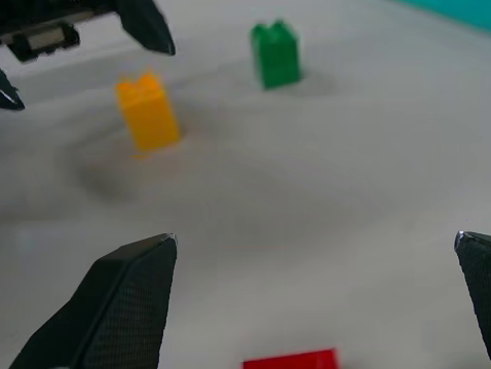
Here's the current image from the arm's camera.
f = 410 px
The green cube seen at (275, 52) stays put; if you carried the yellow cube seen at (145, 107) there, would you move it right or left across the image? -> right
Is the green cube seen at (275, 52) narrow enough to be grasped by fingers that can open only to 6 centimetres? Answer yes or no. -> yes
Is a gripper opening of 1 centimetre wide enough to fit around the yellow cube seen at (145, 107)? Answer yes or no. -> no
